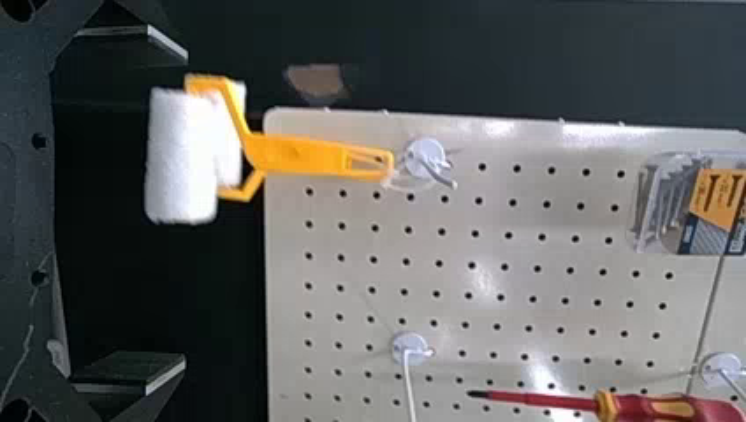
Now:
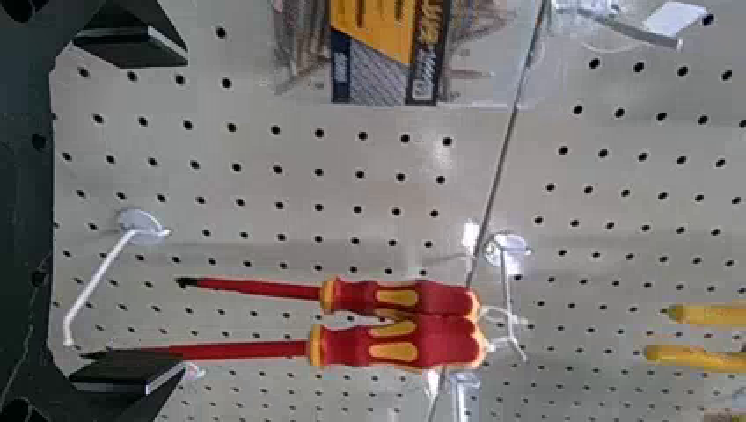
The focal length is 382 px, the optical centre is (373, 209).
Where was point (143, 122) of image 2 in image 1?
[437, 263]
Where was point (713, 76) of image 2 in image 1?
out of view
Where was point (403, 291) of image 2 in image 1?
[677, 402]
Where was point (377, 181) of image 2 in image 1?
[610, 308]
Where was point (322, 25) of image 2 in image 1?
[681, 210]
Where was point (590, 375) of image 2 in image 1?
out of view
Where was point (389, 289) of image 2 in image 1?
[663, 400]
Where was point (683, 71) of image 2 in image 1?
out of view
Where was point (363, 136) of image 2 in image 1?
[601, 272]
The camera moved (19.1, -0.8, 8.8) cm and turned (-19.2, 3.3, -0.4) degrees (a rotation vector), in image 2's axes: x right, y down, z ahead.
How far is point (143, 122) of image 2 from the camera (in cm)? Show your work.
In image 1: (437, 263)
Lens distortion: small
Corrected for the turn = (437, 263) rotated by (19.2, -3.3, 0.4) degrees = (415, 134)
Disparity in x = 415 − 143 = 272 px
Pixels from centre = 415 − 373 = 42 px
Depth = (focal length × move right − pixels from centre × move ahead) ÷ disparity = (382 × 19.1 − 42 × 8.8) ÷ 272 = (7296.2 − 369.6) ÷ 272 = 6926.6 ÷ 272 = 25.5 cm
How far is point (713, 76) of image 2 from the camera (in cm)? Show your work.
In image 1: out of view, so can't triangulate
Estimated depth ≈ 23.9 cm
